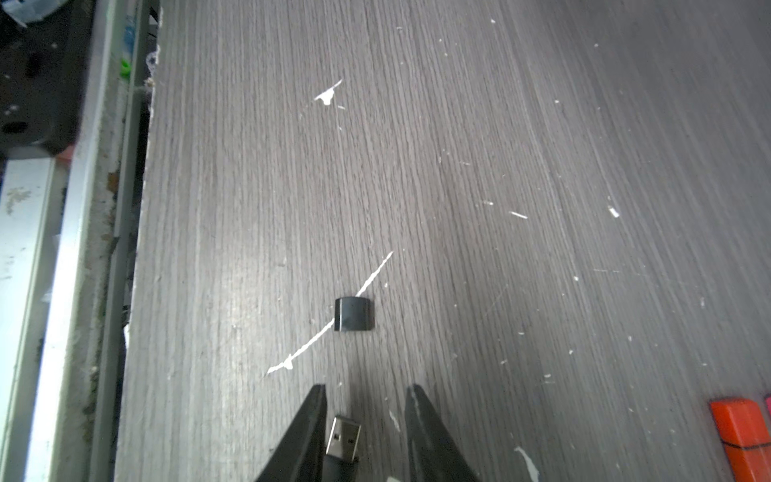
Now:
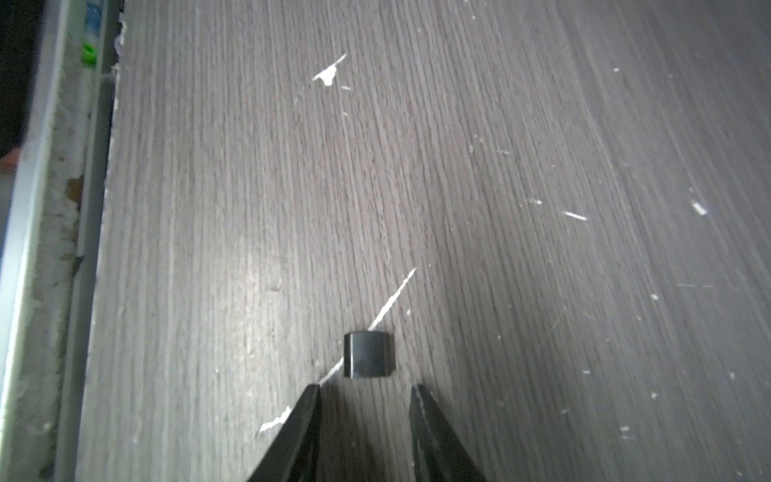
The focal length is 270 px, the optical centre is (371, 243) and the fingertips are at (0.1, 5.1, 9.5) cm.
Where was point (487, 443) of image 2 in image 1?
[443, 384]
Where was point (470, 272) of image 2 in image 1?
[435, 256]
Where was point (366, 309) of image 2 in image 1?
[353, 281]
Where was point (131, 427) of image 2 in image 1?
[166, 368]
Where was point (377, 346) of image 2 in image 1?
[360, 308]
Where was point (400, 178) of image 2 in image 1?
[383, 181]
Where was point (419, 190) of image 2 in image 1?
[397, 191]
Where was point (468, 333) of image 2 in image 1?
[432, 302]
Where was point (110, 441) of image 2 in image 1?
[149, 378]
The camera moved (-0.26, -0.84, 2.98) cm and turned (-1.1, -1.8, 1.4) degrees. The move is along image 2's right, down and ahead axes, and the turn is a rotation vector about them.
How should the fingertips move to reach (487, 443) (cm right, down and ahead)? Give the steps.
Match in image 1: (443, 384)
Lens distortion: small
Without the rotation = (443, 384) rotated by (1.1, 1.8, -1.4) degrees = (455, 377)
Shift in y = 377 − 443 = -66 px
Pixels from centre = 377 − 243 = 134 px
Depth = (focal length × move down − pixels from centre × move ahead) / shift = (270 × (-0.84) − 134 × 2.98) / (-66) = (-226.8 − 399.32) / (-66) = -626.12 / (-66) = 9.5 cm
Right of the camera ≈ 4.1 cm
Down from the camera ≈ 6.6 cm
From the fingertips = (right, down, depth) − fingertips = (4.1, 6.6, 9.5) − (0.1, 5.1, 9.5) = (4.0, 1.5, 0.0) cm
Between the fingers? maybe
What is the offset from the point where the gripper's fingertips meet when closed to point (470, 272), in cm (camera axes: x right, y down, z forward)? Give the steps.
Match in image 1: (435, 256)
Lens distortion: small
Without the rotation = (435, 256) rotated by (1.1, 1.8, -1.4) degrees = (444, 249)
Shift in x = 444 − 470 = -26 px
Pixels from centre = 444 − 371 = 73 px
Depth = (focal length × move right − pixels from centre × move ahead) / shift = (270 × (-0.26) − 73 × 2.98) / (-26) = (-70.2 − 217.54) / (-26) = -287.74 / (-26) = 11.1 cm
Right of the camera = (x − centre x) × depth / focal length = (470 − 371) × 11.1 / 270 = 4.1 cm
Down from the camera = (y − centre y) × depth / focal length = (272 − 243) × 11.1 / 270 = 1.2 cm
From the fingertips = (right, down, depth) − fingertips = (4.1, 1.2, 11.1) − (0.1, 5.1, 9.5) = (4.0, -3.9, 1.6) cm
Between the fingers? no
